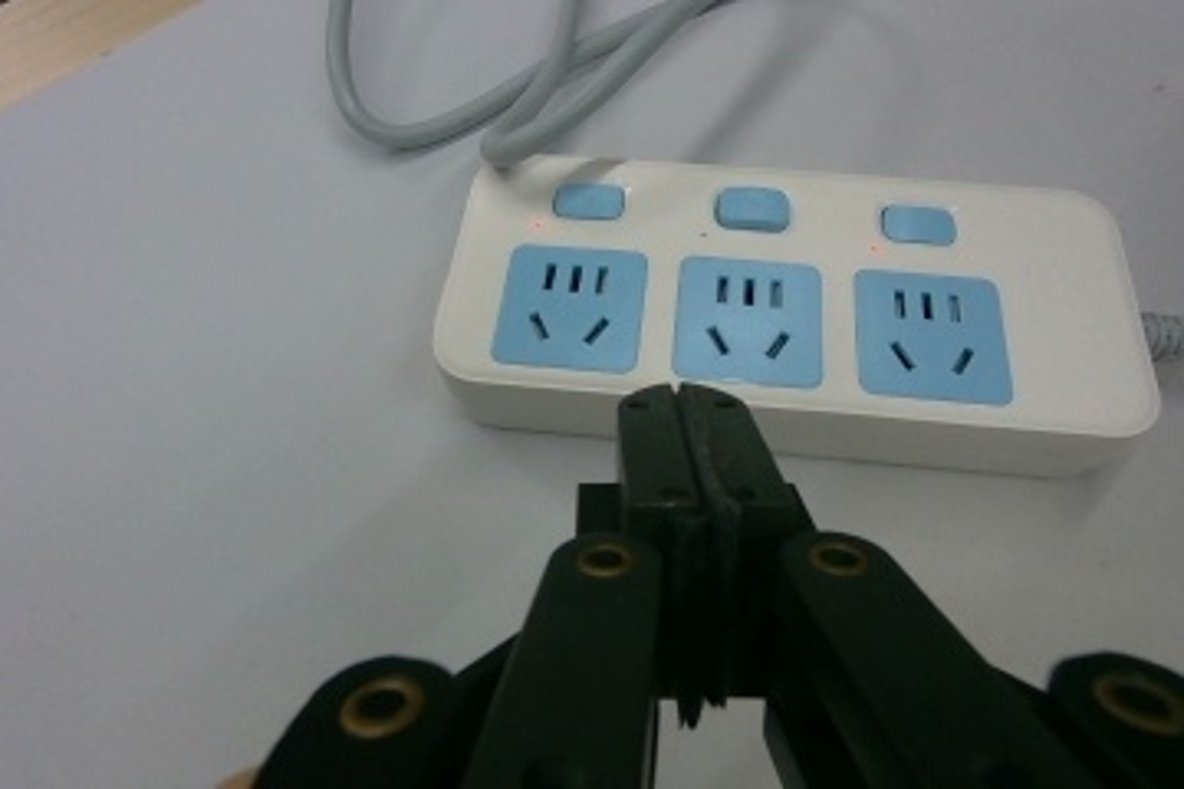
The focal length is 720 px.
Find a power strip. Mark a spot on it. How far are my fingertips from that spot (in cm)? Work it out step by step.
Where the fingertips would meet: at (679, 442), depth ≈ 11.4 cm
Power strip: at (794, 313), depth ≈ 17.1 cm
Forward = object depth − fingertip depth = 17.1 − 11.4 = 5.7 cm
Right of the fingertips ≈ 3.3 cm
Down from the fingertips ≈ -2.7 cm
Total distance = √(forward² + right² + down²) = √(5.7² + 3.3² + (-2.7)²) = 7.1 cm
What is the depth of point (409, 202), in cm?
22.6
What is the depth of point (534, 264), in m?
0.179
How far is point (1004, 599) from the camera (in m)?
0.169
